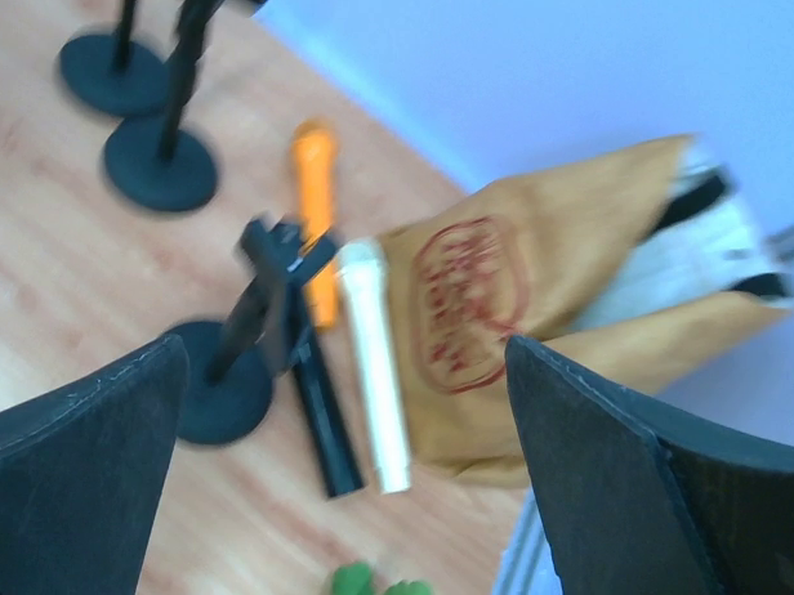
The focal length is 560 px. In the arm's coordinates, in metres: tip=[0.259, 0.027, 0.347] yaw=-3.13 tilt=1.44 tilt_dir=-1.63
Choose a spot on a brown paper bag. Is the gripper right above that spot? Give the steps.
Brown paper bag: pixel (500, 267)
Where the gripper would land: (158, 519)
Offset right in the image ≈ 0.214 m
Offset up in the image ≈ 0.182 m
Image right, in the arm's axes = (cos(yaw), sin(yaw)) = (cos(-3.13), sin(-3.13)) = (-1.000, -0.012)
Image up, in the arm's axes = (-sin(yaw), cos(yaw)) = (0.012, -1.000)
Move = offset right × image right + offset up × image up = 0.214 × (-1.000, -0.012) + 0.182 × (0.012, -1.000) = (-0.212, -0.185) m
Target = tip + move = (0.259, 0.027) + (-0.212, -0.185) = (0.047, -0.158) m
Length of the move = √((-0.212)² + (-0.185)²) = 0.281 m
Lined up (within 0.02 m)? 0.281 ≥ 0.02, so no
